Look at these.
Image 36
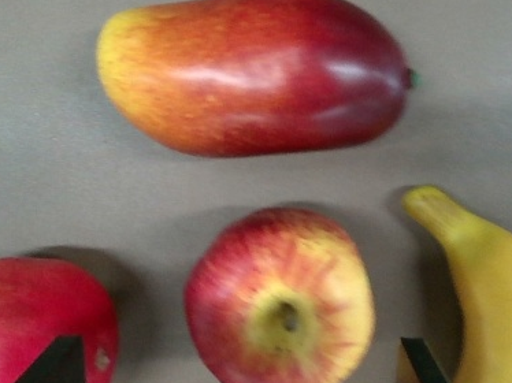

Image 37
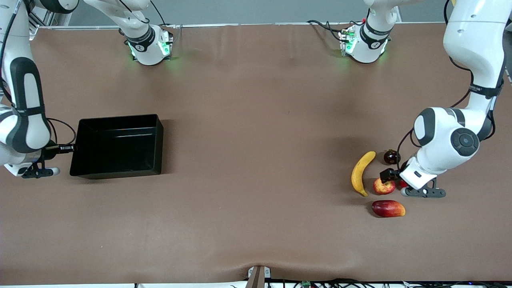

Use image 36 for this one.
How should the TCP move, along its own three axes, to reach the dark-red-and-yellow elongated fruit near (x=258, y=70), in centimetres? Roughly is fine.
0 right; 9 up; 3 forward
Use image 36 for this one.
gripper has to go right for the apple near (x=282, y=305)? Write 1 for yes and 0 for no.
1
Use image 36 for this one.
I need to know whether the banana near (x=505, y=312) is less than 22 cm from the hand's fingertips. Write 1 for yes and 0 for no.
1
